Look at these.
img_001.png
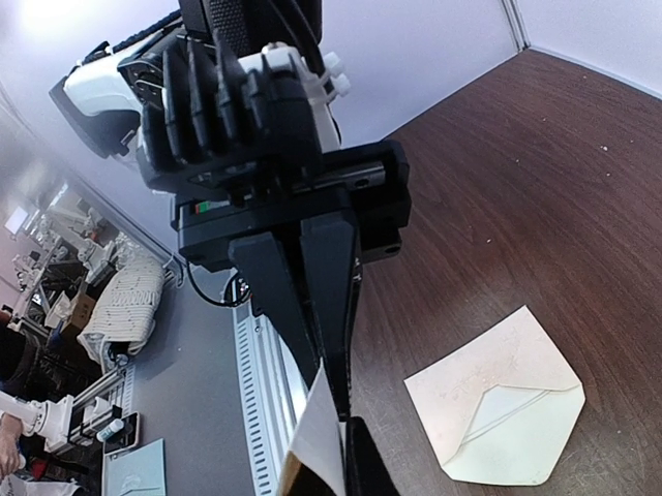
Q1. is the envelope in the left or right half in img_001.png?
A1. right

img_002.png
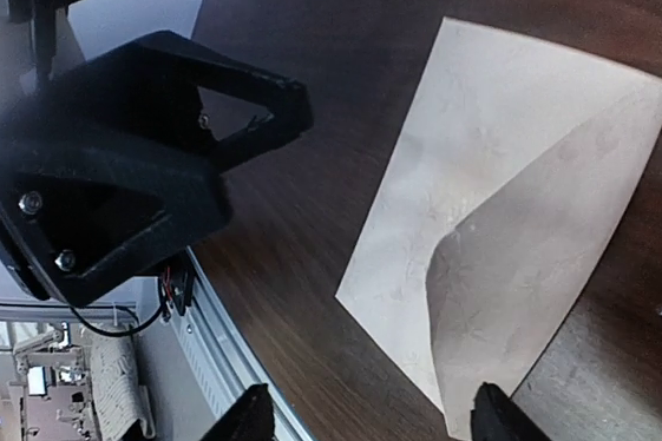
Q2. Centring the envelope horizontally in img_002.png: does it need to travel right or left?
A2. left

